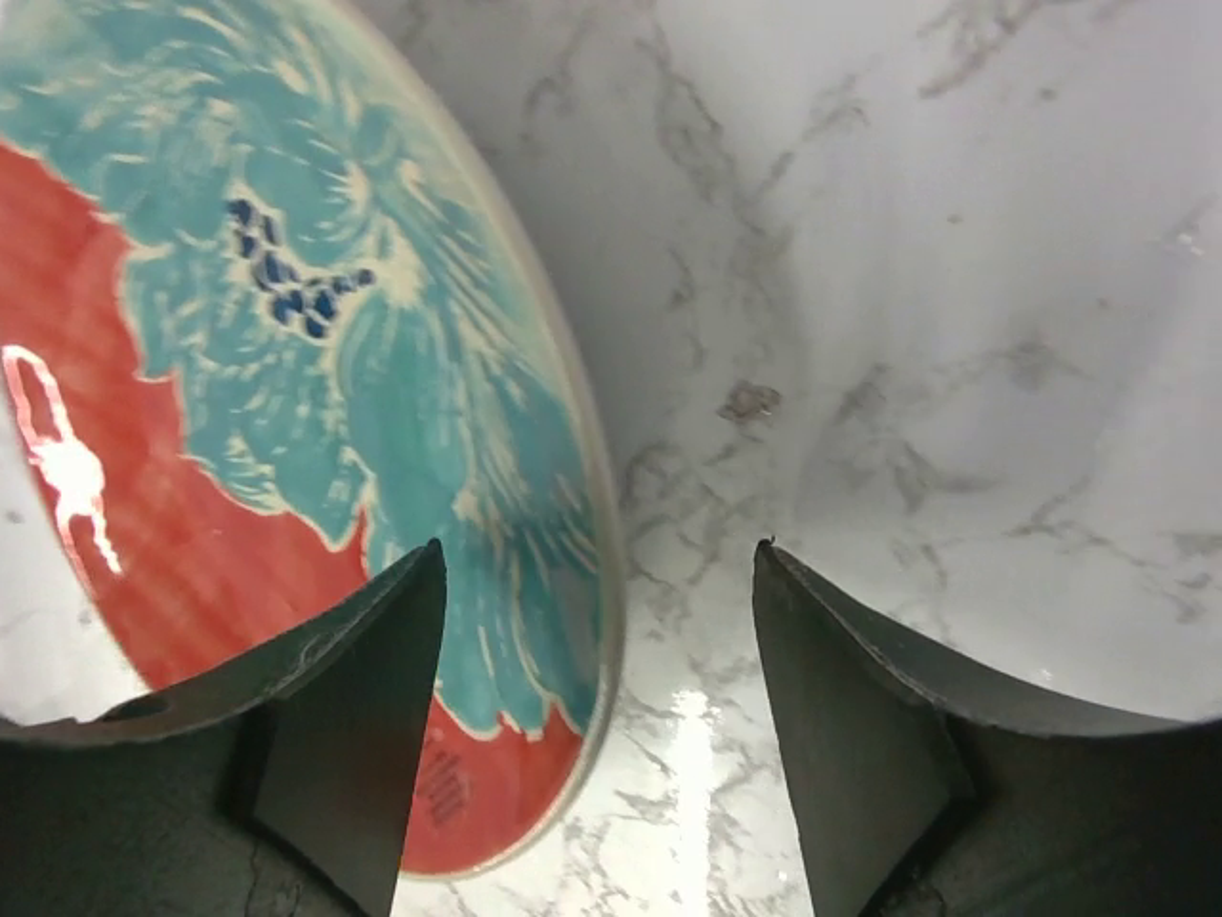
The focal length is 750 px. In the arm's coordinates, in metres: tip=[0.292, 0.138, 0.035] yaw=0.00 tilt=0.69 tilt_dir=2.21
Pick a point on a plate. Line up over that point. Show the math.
Plate: pixel (291, 354)
Going straight down, the gripper lands at: (649, 517)
Offset right in the image ≈ -0.095 m
Offset up in the image ≈ 0.033 m
Image right, in the arm's axes = (cos(yaw), sin(yaw)) = (cos(0.00), sin(0.00)) = (1.000, 0.000)
Image up, in the arm's axes = (-sin(yaw), cos(yaw)) = (0.000, 1.000)
Move = offset right * image right + offset up * image up = -0.095 * (1.000, 0.000) + 0.033 * (0.000, 1.000) = (-0.095, 0.033) m
Goal = tip + move = (0.292, 0.138) + (-0.095, 0.033) = (0.197, 0.171) m
Length of the move = sqrt((-0.095)^2 + 0.033^2) = 0.101 m
Lined up to begin with (within 0.02 m)? 0.101 >= 0.02, so no
